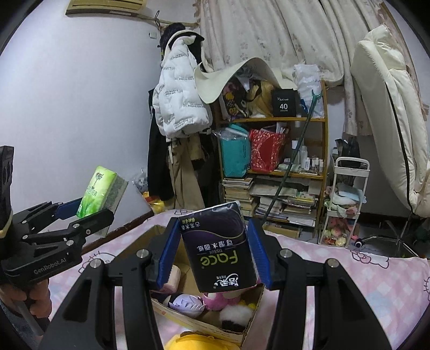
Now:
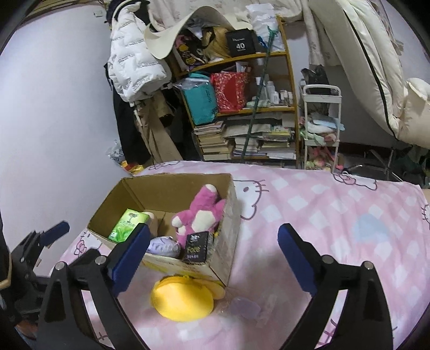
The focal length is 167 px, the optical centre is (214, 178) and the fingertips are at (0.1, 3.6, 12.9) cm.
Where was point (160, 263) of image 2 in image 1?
[185, 321]
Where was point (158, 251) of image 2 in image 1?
[187, 309]
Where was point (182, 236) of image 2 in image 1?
[211, 300]
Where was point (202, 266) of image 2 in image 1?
[238, 335]
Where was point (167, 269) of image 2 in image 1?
[192, 326]
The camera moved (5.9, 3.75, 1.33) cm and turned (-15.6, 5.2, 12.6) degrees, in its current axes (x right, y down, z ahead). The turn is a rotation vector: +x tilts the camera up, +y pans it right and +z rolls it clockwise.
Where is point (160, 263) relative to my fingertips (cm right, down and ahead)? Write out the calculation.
Same point in image 1: (185, 321)
Lens distortion: too large to triangulate
Depth ≈ 18.9 cm
Right of the camera ≈ -7.0 cm
Down from the camera ≈ 11.0 cm
From the fingertips = (right, down, depth) - fingertips = (-7.0, 11.0, 18.9) - (0.1, 3.6, 12.9) = (-7.1, 7.4, 6.0) cm
Would closing now pinch that exact spot? no
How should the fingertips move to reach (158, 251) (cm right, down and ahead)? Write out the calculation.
Same point in image 1: (187, 309)
Lens distortion: too large to triangulate
Depth ≈ 22.5 cm
Right of the camera ≈ -8.4 cm
Down from the camera ≈ 11.0 cm
From the fingertips = (right, down, depth) - fingertips = (-8.4, 11.0, 22.5) - (0.1, 3.6, 12.9) = (-8.5, 7.4, 9.6) cm
Would closing now pinch that exact spot? no
